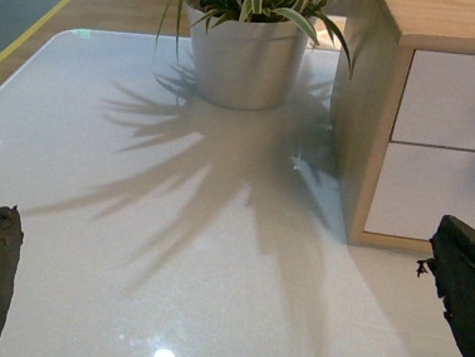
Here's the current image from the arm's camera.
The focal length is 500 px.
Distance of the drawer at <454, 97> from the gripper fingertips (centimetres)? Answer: approx. 33.0 cm
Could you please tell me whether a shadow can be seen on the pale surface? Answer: Yes, a shadow spreads across the pale surface.
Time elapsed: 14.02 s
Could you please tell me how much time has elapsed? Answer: The time elapsed is 14.02 s.
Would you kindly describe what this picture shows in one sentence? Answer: A potted plant with long, thin leaves stands on a shiny, pale surface beside a wooden unit with pale drawer fronts, with dark gripper tips visible at the left and right edges.
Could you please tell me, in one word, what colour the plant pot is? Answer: White
